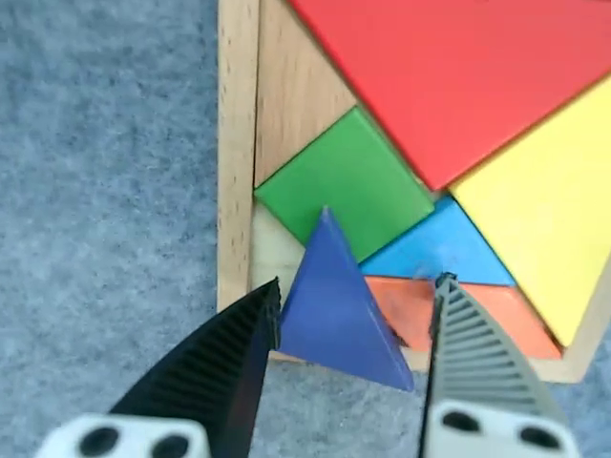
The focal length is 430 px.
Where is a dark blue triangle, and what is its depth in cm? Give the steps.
Location: (334, 320)
Opposite edges: (281, 342), (372, 296)
Span in the image = sqrt((372 - 281)^2 + (342 - 296)^2) = 102 px
Actual span ≈ 2.9 cm
Distance from the camera = focal length * actual span / span in the image = 430 * 2.9 / 102 = 12.2 cm
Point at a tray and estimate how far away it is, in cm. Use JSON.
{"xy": [237, 143], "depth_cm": 11.0}
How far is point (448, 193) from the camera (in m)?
0.117
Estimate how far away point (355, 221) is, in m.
0.116
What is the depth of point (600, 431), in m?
0.162
